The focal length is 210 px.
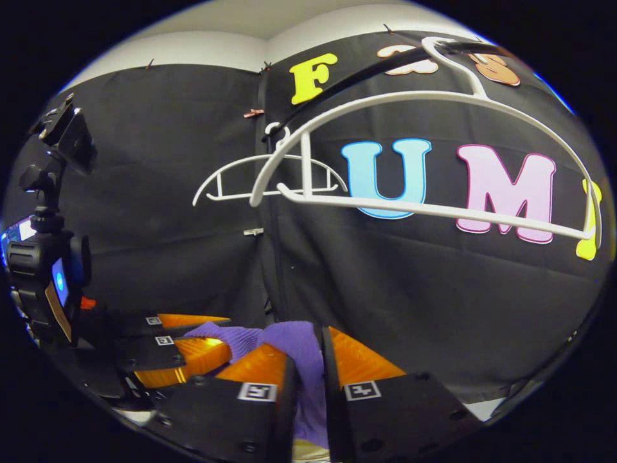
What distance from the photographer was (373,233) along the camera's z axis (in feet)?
2.051

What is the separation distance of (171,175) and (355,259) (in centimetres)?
81.8

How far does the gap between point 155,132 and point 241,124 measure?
42.5 cm

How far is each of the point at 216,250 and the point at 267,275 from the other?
0.277m

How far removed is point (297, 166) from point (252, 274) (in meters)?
0.602

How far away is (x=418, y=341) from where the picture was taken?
1.828 feet

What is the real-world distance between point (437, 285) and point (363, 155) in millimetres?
520

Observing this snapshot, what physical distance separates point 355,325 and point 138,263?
91.3cm

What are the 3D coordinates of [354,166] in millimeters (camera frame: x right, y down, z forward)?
(154, -249, 646)

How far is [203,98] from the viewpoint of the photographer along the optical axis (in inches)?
28.42

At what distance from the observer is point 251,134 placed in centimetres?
88.1

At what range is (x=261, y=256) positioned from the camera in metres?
0.944

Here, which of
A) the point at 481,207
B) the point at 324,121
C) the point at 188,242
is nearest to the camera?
the point at 324,121

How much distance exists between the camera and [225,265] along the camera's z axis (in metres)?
0.866

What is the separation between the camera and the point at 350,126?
0.621 m

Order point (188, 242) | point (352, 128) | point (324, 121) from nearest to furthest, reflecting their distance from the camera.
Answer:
point (324, 121), point (352, 128), point (188, 242)

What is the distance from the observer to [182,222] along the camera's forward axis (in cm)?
73.3

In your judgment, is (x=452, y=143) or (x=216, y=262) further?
(x=216, y=262)

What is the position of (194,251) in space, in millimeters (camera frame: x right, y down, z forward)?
(-484, 95, 772)

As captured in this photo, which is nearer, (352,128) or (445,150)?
(445,150)

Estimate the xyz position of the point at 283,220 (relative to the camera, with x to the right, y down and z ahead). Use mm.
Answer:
(-110, -52, 884)

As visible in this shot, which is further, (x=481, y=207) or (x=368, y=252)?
(x=368, y=252)

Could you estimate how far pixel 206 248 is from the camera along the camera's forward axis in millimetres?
810
